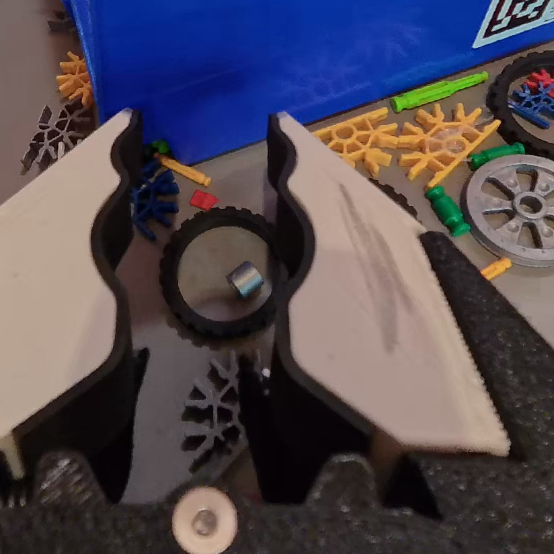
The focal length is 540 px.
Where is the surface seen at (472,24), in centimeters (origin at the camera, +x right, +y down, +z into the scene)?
(6.4, -8.6, 17.9)

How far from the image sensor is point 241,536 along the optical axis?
0.184 ft

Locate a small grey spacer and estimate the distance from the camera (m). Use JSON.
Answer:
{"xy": [245, 282], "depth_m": 0.176}

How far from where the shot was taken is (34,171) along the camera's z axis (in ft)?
0.67

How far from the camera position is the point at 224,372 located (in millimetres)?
171

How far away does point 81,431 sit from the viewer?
70 millimetres

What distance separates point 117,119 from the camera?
116mm

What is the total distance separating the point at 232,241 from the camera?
191mm

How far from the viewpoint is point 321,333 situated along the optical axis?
0.260 feet

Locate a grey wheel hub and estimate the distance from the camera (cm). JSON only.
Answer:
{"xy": [531, 208], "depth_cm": 19.1}

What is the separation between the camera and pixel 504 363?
79 millimetres
